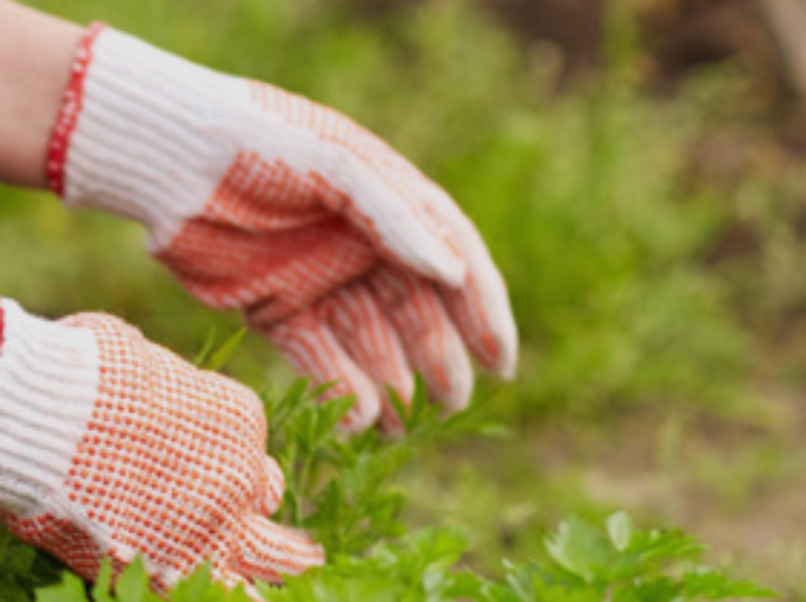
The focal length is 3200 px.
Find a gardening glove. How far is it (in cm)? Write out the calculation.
Location: (288, 222)
Opposite edges: (76, 78), (511, 371)
Size in pixels = √((511 - 76)² + (371 - 78)²) = 524 px
Physical size ≈ 20.9 cm
Depth = focal length × physical size / size in pixels = 3200 × 20.9 / 524 = 127.6 cm
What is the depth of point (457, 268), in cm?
124.9
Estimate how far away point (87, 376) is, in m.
1.135
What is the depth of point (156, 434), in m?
1.136
